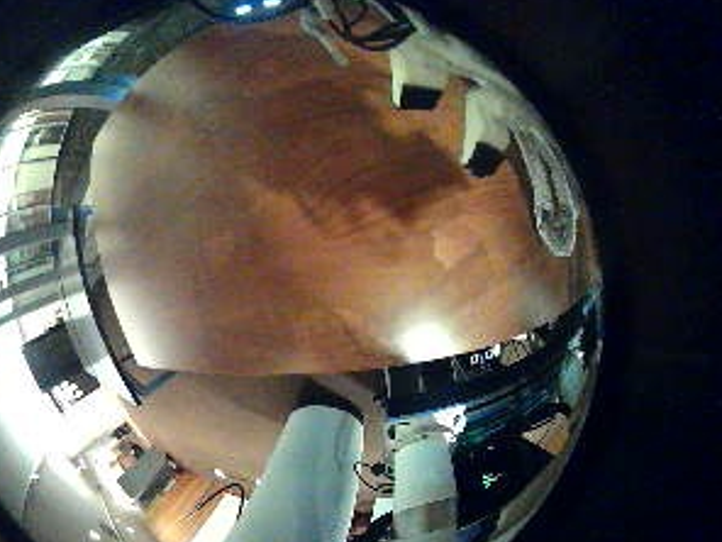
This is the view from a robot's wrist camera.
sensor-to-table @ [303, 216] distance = 141 millimetres
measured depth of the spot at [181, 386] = 953 millimetres
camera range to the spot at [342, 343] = 157 millimetres
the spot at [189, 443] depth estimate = 1089 millimetres
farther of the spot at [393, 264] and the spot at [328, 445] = The spot at [328, 445]
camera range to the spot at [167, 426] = 1040 millimetres
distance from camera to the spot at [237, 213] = 136 millimetres
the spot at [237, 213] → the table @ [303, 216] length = 61 millimetres
